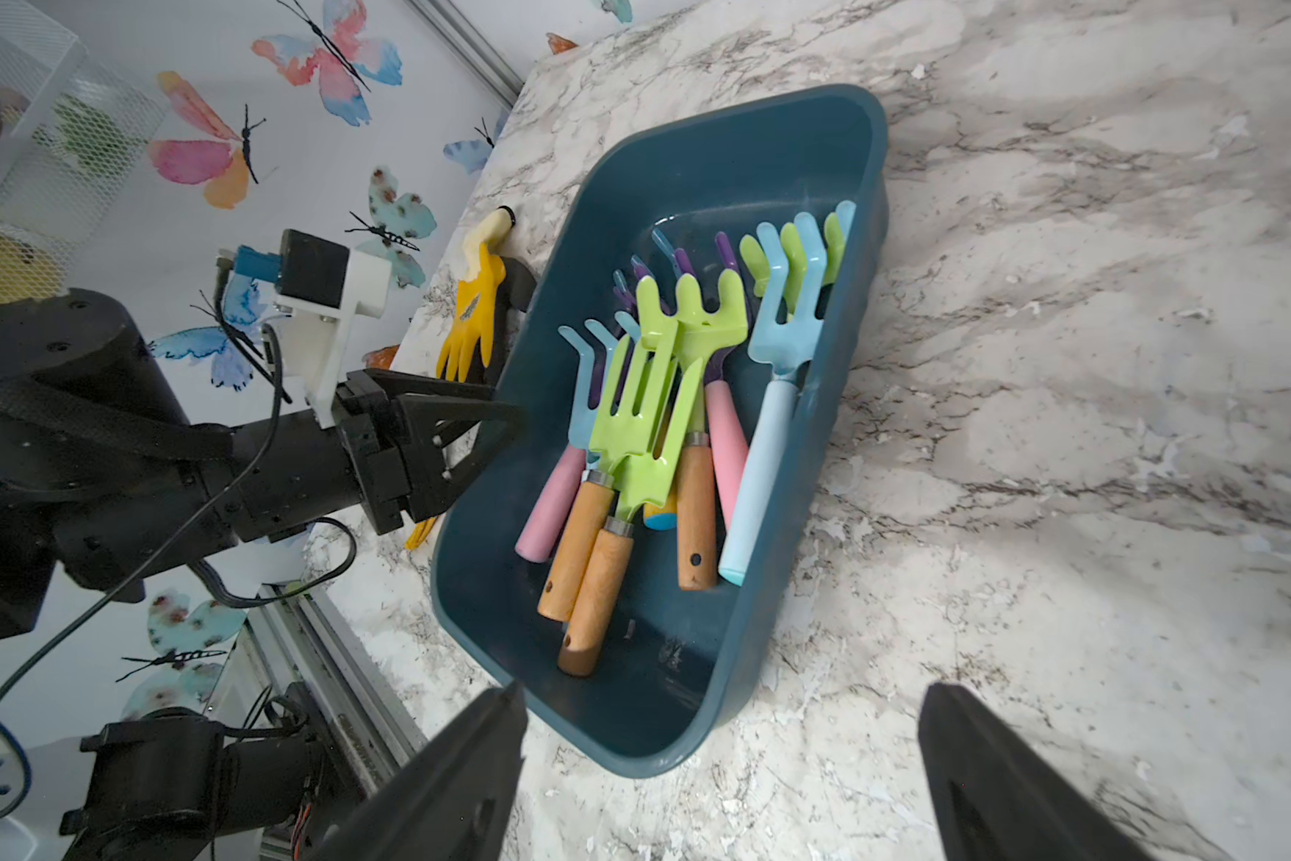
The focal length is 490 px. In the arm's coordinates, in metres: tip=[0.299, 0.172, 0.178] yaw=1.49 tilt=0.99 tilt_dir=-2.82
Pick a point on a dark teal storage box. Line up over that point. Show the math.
Dark teal storage box: pixel (727, 170)
Going straight down, the gripper lands at: (901, 696)
Offset right in the image ≈ -0.065 m
Offset up in the image ≈ 0.315 m
Image right, in the arm's axes = (cos(yaw), sin(yaw)) = (cos(1.49), sin(1.49)) = (0.081, 0.997)
Image up, in the arm's axes = (-sin(yaw), cos(yaw)) = (-0.997, 0.081)
Move = offset right × image right + offset up × image up = -0.065 × (0.081, 0.997) + 0.315 × (-0.997, 0.081) = (-0.319, -0.039) m
Target = tip + move = (0.299, 0.172) + (-0.319, -0.039) = (-0.020, 0.133) m
Distance to move = √((-0.319)² + (-0.039)²) = 0.321 m
Already lined up (within 0.02 m)? 0.321 ≥ 0.02, so no
